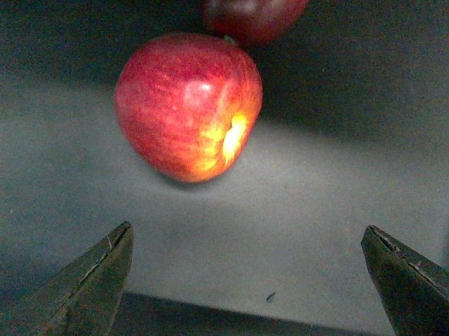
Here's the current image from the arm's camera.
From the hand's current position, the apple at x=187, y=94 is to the left.
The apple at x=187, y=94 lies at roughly 12.2 cm from the camera.
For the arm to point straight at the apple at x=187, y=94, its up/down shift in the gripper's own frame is 3.7 cm up.
